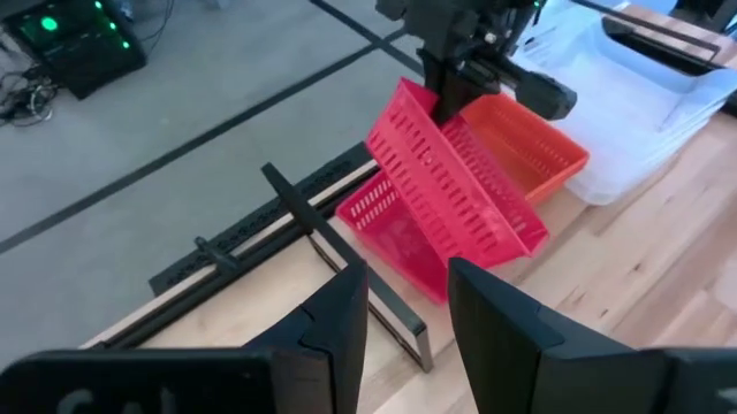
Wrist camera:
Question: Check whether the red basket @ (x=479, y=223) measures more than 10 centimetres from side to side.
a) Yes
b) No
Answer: a

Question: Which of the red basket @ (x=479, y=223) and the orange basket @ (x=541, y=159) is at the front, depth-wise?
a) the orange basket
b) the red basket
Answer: b

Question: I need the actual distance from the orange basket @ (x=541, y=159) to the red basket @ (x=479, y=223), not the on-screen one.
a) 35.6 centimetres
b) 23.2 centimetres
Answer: b

